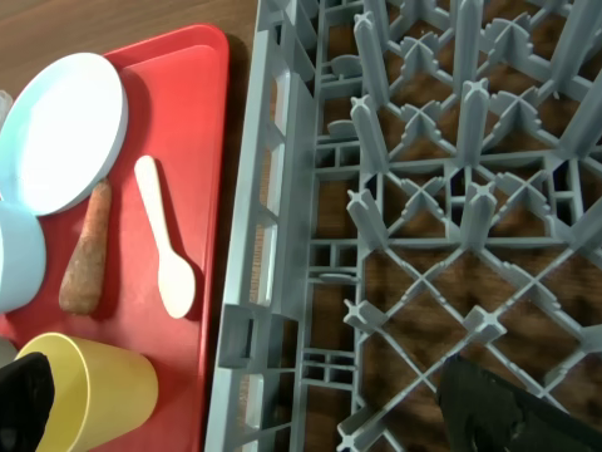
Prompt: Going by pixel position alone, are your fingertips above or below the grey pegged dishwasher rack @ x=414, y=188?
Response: Below

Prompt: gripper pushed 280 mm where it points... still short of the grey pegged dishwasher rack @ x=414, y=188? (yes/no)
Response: No

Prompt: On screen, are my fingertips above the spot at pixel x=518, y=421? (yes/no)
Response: Yes

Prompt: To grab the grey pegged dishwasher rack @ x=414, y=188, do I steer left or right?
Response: Right

